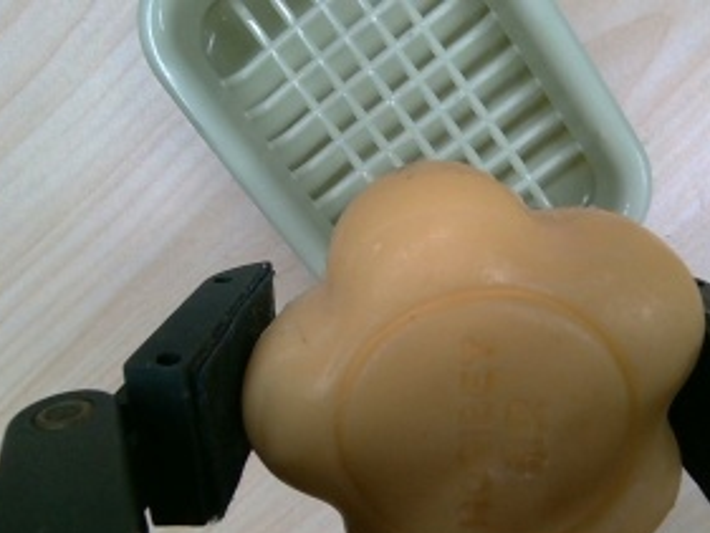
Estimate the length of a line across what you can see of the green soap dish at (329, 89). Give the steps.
Physical size: about 10.6 cm
Edge pixels: (205, 137), (635, 137)
Size in the image = 635 - 205 = 430 px
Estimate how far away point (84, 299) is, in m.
0.182
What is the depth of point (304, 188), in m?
0.156
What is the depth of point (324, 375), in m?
0.073
